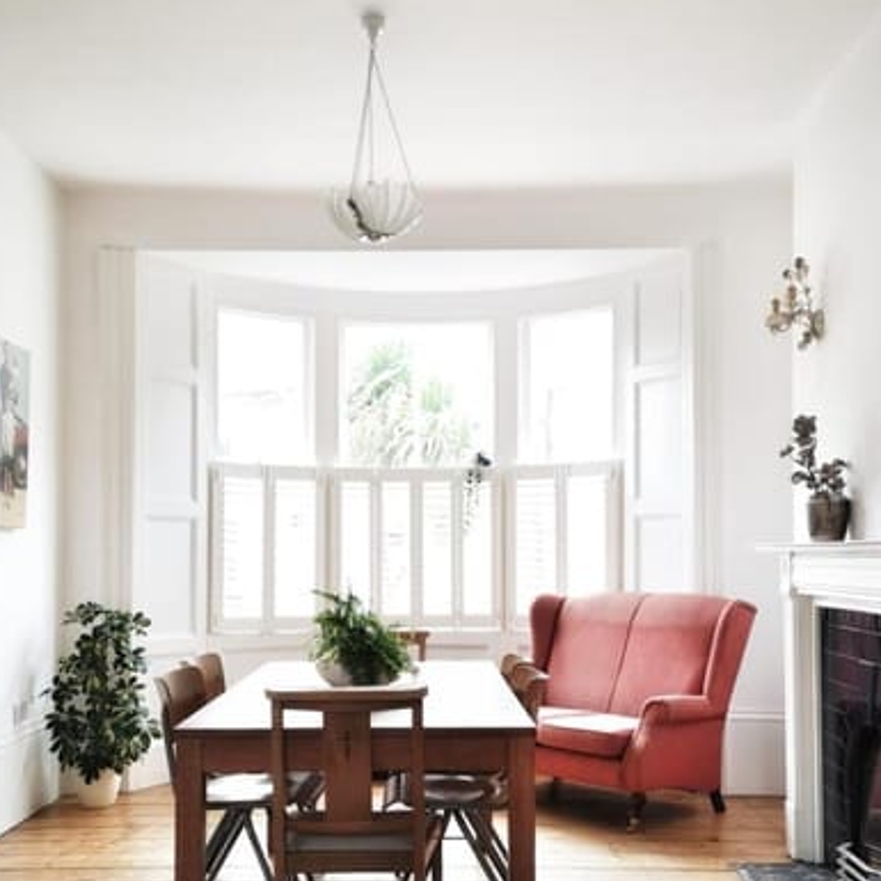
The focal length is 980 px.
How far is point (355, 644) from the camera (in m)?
2.91
